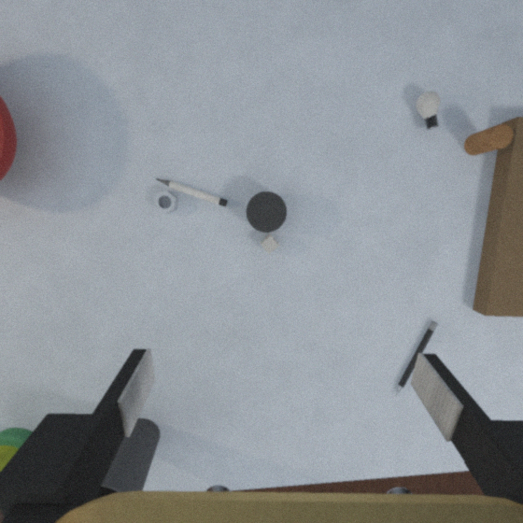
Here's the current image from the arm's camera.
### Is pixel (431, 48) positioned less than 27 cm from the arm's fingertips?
no

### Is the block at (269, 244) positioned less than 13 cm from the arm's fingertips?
no

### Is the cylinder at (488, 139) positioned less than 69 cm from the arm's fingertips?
yes

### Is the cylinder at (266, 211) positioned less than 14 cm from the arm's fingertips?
no

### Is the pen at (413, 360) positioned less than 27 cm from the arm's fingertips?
no

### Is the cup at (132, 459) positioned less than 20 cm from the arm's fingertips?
no

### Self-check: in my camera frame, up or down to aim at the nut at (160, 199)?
up

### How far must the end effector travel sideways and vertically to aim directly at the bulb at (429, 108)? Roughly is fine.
19 cm to the right, then 12 cm up

